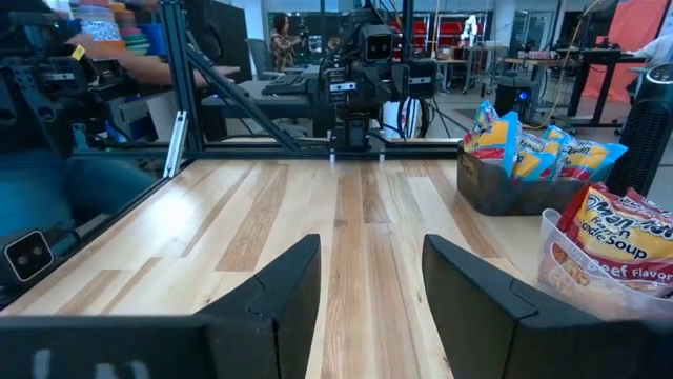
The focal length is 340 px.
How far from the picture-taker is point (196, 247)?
16.05 inches

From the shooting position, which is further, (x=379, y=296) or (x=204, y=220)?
(x=204, y=220)

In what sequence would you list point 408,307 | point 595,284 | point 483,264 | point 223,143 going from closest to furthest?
point 483,264, point 595,284, point 408,307, point 223,143

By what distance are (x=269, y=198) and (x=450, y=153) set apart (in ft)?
1.36

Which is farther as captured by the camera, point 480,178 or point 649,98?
point 649,98

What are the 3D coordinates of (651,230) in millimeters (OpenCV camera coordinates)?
(239, 29, 259)

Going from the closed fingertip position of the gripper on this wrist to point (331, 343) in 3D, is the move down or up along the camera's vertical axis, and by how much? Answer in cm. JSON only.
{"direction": "down", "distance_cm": 10.8}

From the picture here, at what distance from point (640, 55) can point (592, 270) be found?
4.32 meters

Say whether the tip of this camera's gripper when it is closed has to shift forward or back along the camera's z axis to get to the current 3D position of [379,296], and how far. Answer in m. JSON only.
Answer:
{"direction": "forward", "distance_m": 0.227}

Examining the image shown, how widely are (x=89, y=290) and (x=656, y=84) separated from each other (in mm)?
1763

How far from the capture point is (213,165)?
0.66 meters

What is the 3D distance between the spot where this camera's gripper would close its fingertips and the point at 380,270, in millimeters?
276

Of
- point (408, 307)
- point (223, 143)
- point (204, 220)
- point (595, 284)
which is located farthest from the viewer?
point (223, 143)

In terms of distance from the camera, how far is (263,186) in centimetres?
57.5

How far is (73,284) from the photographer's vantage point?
13.52 inches

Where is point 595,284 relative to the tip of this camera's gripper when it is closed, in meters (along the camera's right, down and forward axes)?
(0.192, 0.055, 0.158)

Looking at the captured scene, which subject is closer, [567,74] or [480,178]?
[480,178]

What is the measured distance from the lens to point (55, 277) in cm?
35.3

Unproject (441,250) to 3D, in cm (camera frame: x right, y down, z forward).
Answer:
(2.7, 1.5, 9.1)

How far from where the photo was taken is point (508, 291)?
68 mm

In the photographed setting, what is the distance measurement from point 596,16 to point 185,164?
4636 mm

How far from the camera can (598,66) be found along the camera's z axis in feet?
12.57

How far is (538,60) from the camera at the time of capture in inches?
143.70

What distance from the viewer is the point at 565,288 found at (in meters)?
0.31

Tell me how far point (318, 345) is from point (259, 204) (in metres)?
0.28

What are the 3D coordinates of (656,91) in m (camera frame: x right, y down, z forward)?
(1.176, -0.376, 1.255)

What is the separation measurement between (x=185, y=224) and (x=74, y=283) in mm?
138
